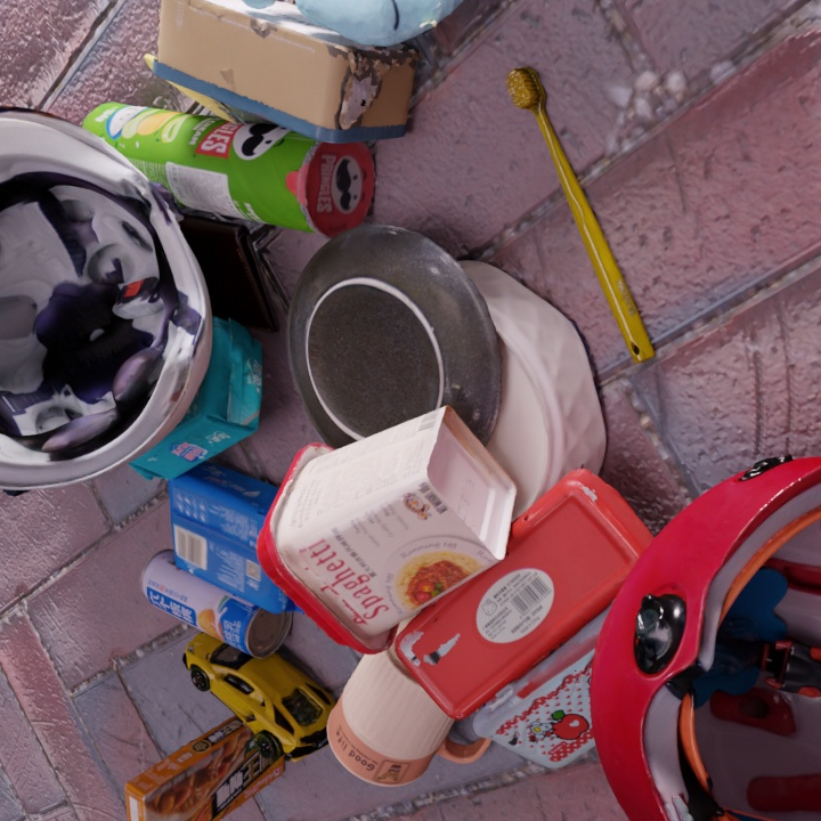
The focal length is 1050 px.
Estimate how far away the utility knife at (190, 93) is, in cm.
73.6
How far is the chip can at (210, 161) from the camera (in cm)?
74.5
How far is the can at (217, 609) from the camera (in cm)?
89.2
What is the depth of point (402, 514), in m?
0.581
